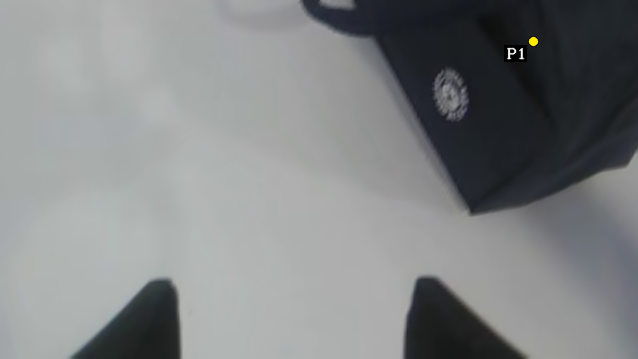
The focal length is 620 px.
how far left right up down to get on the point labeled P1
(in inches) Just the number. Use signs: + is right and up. (4.9, 0.6)
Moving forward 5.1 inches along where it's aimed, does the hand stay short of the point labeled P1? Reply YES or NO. YES
